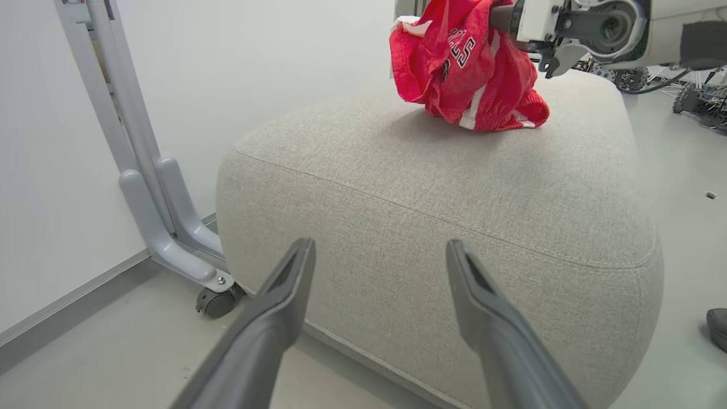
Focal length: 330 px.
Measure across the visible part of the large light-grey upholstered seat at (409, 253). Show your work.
Actual size ~ 52.5 cm
Endpoints: (228, 263), (659, 241)
Size in the image = sqrt((659 - 228)**2 + (263 - 241)**2) = 432 px
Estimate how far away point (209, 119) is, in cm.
67.0
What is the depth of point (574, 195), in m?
0.319
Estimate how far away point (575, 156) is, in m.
0.379
